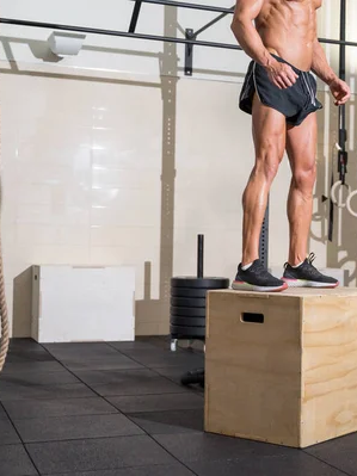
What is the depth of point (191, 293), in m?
5.59
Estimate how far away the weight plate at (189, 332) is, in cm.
558.2
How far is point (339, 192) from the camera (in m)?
6.05
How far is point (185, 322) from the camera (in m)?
5.58
